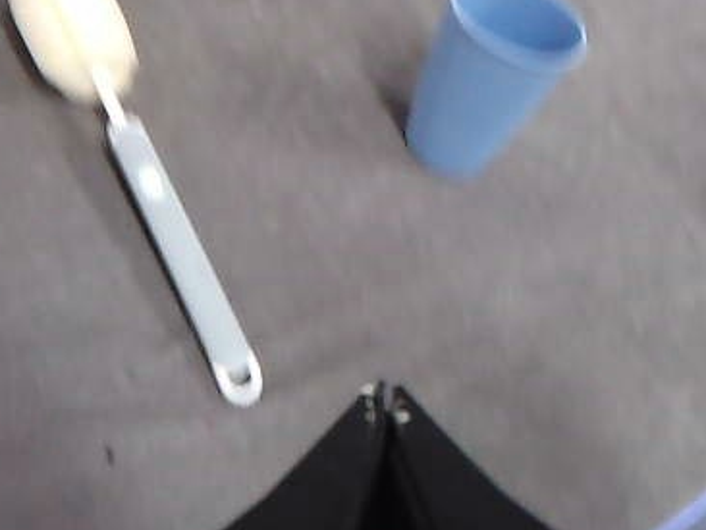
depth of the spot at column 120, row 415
The spot at column 120, row 415 appears at a camera distance of 37.7 centimeters.

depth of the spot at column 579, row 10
The spot at column 579, row 10 appears at a camera distance of 69.7 centimeters.

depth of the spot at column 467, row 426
The spot at column 467, row 426 appears at a camera distance of 42.5 centimeters.

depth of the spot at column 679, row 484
The spot at column 679, row 484 appears at a camera distance of 44.4 centimeters.

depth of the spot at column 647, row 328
The spot at column 647, row 328 appears at a camera distance of 50.4 centimeters.

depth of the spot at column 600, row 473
The spot at column 600, row 473 appears at a camera distance of 43.3 centimeters.

